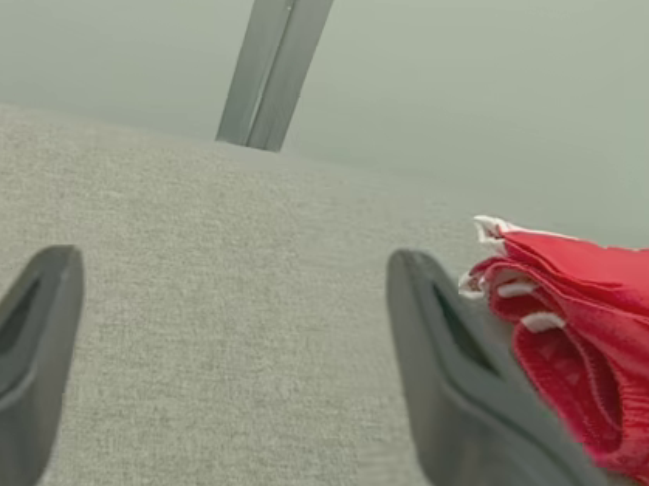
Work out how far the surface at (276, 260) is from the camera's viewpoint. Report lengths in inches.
14.4 in
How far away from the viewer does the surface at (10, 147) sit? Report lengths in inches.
15.1 in
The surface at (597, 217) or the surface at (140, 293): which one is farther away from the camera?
the surface at (597, 217)
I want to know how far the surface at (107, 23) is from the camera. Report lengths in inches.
28.2 in
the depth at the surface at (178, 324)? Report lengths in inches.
11.8 in
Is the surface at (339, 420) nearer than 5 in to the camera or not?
no
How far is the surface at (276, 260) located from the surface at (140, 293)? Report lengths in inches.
3.1 in
